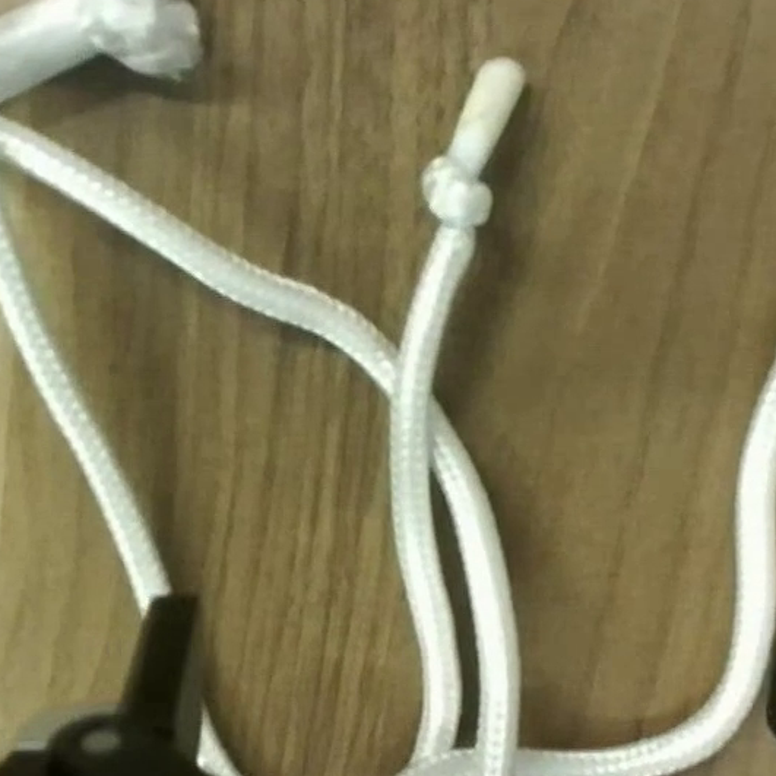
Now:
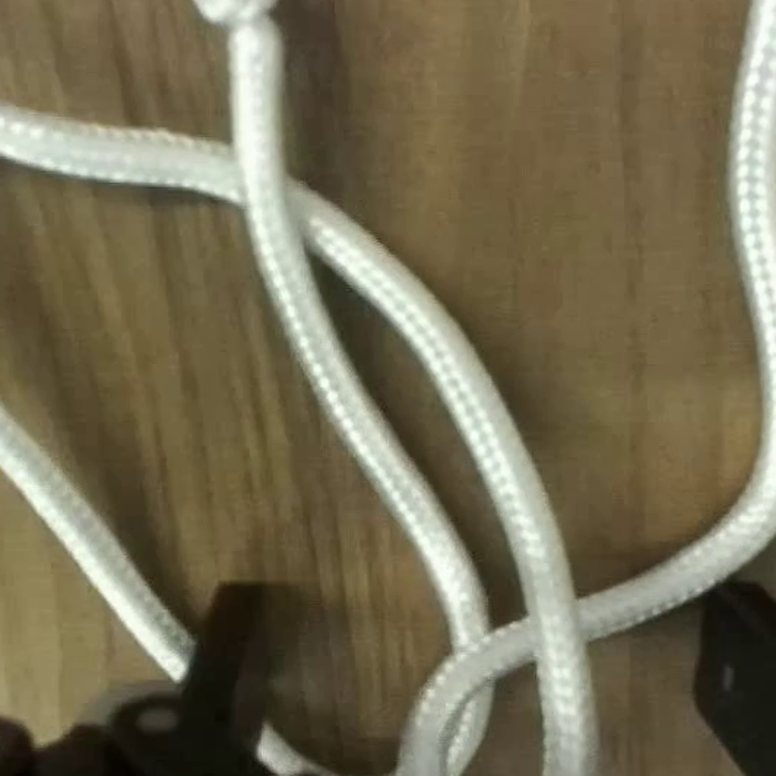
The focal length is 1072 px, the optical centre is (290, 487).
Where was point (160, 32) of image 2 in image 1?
[327, 210]
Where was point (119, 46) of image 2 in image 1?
[293, 211]
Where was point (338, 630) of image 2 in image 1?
[327, 698]
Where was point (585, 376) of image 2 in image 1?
[575, 554]
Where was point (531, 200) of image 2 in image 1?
[568, 410]
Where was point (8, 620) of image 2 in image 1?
[69, 616]
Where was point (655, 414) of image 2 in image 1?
[622, 599]
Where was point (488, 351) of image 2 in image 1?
[505, 514]
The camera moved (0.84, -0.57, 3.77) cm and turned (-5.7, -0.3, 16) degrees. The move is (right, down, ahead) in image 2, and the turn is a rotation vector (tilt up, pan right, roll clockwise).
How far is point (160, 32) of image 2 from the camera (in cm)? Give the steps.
Same point in image 1: (327, 210)
Lens distortion: small
Without the rotation = (327, 210) rotated by (5.7, 0.3, -16) degrees = (238, 94)
Parallax in x = 238 - 160 = 78 px
Pixels from centre = 238 - 290 = -52 px
Depth = (focal length * move right - pixels from centre * move ahead) / parallax = (1072 * 0.84 - (-52) * 3.77) / 78 = (900.48 - (-196.04)) / 78 = 1096.52 / 78 = 14.1 cm
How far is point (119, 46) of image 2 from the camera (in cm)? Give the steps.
Same point in image 1: (293, 211)
Lens distortion: small
Without the rotation = (293, 211) rotated by (5.7, 0.3, -16) degrees = (205, 105)
Parallax in x = 205 - 119 = 86 px
Pixels from centre = 205 - 290 = -85 px
Depth = (focal length * move right - pixels from centre * move ahead) / parallax = (1072 * 0.84 - (-85) * 3.77) / 86 = (900.48 - (-320.45)) / 86 = 1220.93 / 86 = 14.2 cm
